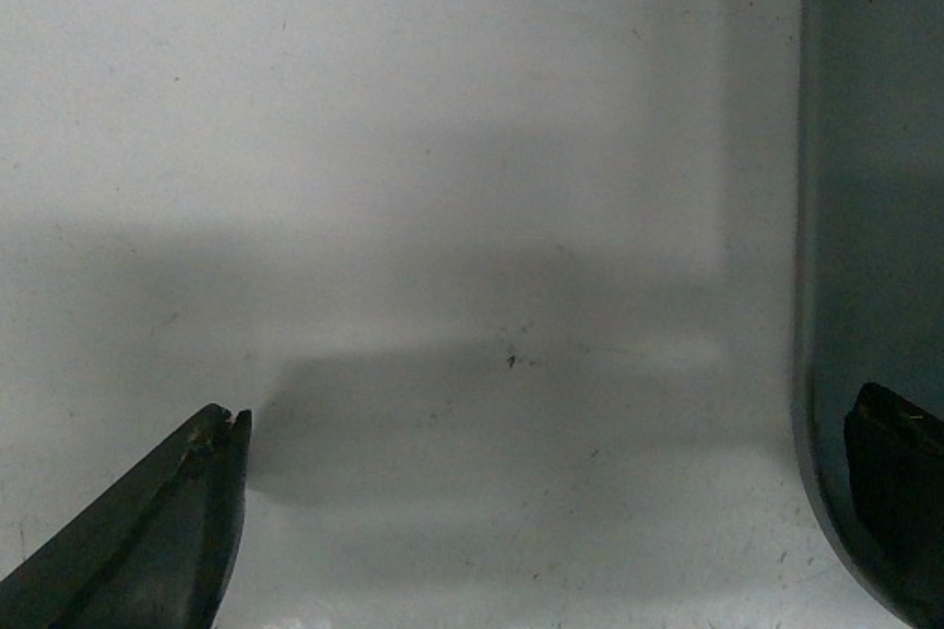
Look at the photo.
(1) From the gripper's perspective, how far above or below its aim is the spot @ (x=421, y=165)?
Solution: up 25 millimeters
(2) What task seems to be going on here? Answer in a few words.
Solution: Positioning an open gripper
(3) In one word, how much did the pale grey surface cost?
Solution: Unknown
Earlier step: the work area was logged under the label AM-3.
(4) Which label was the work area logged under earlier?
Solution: The work area was logged under the label AM-3.
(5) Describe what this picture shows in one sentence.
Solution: Two dark, pointed gripper fingers are spread apart over a pale grey, lightly speckled surface with a curved edge and a darker blue-grey area on the right.
